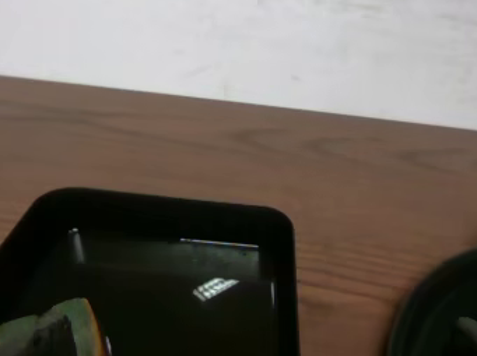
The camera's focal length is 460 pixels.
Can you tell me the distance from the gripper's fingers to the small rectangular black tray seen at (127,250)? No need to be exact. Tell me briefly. The small rectangular black tray seen at (127,250) sits 27 centimetres from the gripper's fingertips.
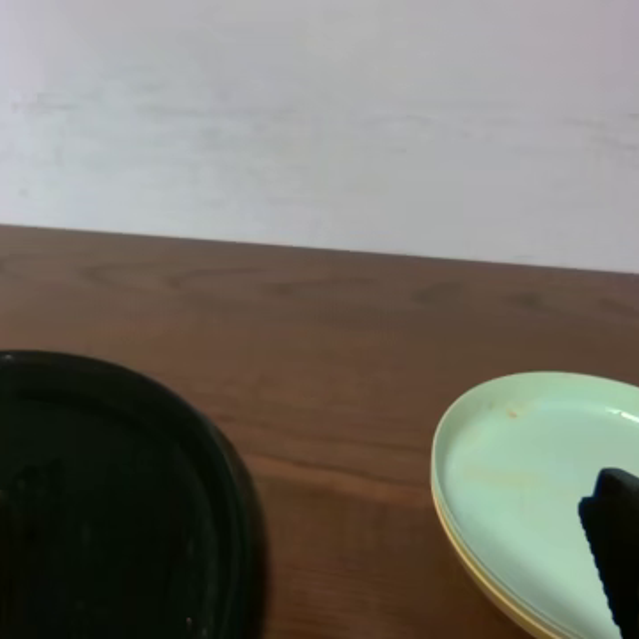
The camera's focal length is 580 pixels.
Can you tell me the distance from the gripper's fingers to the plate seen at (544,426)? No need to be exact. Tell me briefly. The plate seen at (544,426) sits 30 centimetres from the gripper's fingertips.
